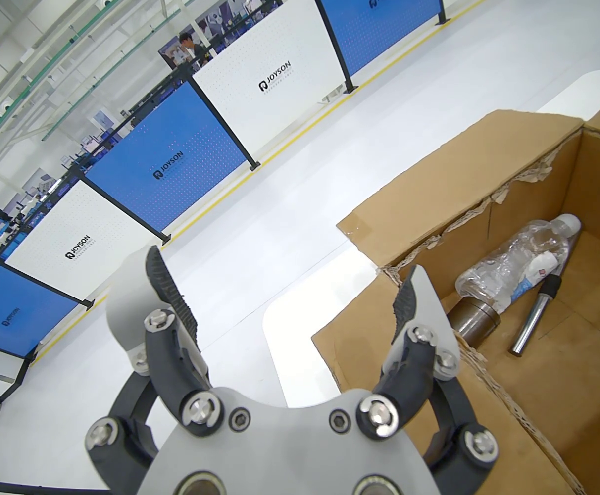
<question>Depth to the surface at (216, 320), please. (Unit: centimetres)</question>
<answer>The depth of the surface at (216, 320) is 152.3 centimetres.</answer>
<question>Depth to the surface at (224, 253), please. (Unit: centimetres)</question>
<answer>The depth of the surface at (224, 253) is 196.3 centimetres.</answer>
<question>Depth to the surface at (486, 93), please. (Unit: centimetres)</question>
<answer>The depth of the surface at (486, 93) is 166.9 centimetres.</answer>
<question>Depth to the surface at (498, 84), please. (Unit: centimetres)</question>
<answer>The depth of the surface at (498, 84) is 167.2 centimetres.</answer>
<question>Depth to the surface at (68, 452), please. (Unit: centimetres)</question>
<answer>The depth of the surface at (68, 452) is 136.6 centimetres.</answer>
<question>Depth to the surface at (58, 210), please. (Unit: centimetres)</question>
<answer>The depth of the surface at (58, 210) is 222.0 centimetres.</answer>
